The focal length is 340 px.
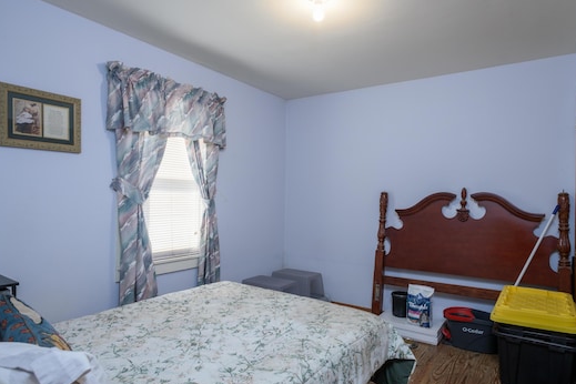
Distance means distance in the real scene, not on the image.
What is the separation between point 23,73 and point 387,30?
2.36m

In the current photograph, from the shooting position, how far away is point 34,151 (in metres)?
2.26

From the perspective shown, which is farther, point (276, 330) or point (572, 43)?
point (572, 43)

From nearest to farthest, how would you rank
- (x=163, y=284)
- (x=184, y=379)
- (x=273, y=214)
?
(x=184, y=379), (x=163, y=284), (x=273, y=214)

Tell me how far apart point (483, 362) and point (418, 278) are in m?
0.92

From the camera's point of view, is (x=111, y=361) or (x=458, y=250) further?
(x=458, y=250)

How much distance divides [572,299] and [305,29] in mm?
2724

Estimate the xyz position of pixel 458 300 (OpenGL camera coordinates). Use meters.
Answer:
(1.63, -1.03, -3.14)

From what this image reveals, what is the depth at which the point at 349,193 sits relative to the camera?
12.6 ft

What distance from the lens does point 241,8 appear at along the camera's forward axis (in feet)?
7.32

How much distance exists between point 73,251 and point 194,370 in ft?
5.06

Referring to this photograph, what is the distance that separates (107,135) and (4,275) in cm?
108

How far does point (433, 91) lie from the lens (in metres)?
3.33

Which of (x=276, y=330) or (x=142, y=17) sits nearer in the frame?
(x=276, y=330)

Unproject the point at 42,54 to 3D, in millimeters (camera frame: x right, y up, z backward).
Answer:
(-1532, 857, -2280)

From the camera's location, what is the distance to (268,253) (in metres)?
4.08

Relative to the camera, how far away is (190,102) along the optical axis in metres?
3.10

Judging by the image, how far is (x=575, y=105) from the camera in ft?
8.72

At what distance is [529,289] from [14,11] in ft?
12.9

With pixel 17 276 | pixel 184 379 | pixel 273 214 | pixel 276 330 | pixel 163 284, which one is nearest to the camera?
pixel 184 379

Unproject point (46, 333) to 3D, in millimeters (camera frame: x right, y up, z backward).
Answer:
(-792, -466, -1167)

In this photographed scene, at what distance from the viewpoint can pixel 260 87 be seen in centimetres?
389

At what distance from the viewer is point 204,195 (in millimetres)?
3267
